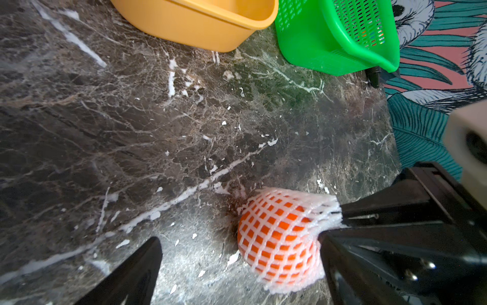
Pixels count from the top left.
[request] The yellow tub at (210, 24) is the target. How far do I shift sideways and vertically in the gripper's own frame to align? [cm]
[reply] left: 2.5 and up: 11.1
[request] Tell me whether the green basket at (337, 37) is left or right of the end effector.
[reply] right
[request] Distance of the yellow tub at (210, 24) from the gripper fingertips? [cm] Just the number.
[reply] 16.4
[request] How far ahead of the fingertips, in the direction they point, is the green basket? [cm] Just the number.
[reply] 16.0
